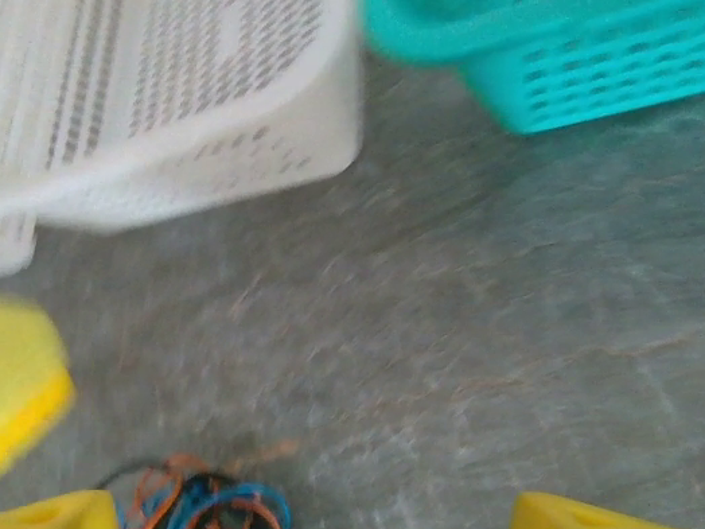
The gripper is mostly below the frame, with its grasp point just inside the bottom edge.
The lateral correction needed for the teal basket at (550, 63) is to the right.
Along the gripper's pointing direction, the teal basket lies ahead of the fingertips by 131 mm.
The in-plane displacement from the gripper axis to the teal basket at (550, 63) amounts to 82 mm to the right and 73 mm up.
